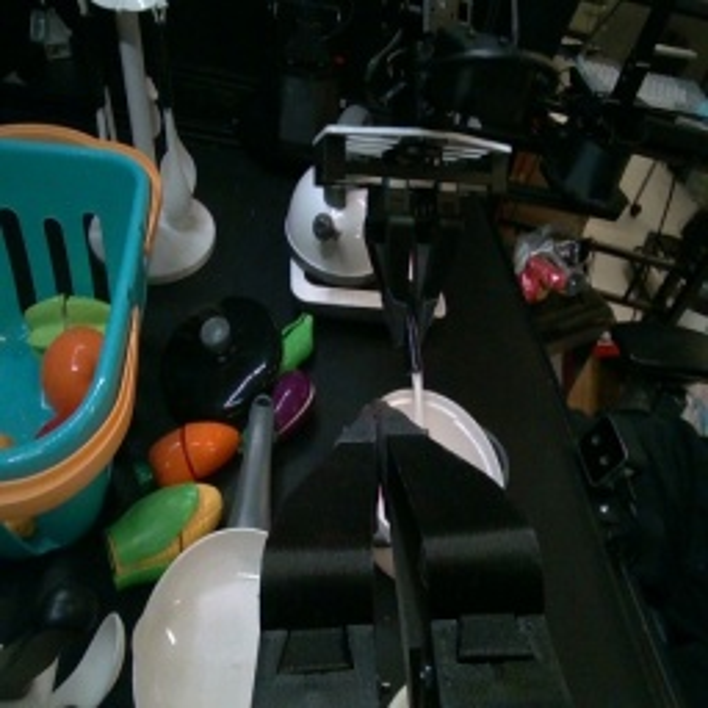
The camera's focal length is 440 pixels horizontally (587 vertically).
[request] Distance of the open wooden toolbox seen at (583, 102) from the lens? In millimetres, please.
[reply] no open wooden toolbox in view
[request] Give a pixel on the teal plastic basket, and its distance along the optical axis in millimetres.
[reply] (84, 211), 363 mm
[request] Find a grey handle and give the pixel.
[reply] (255, 471)
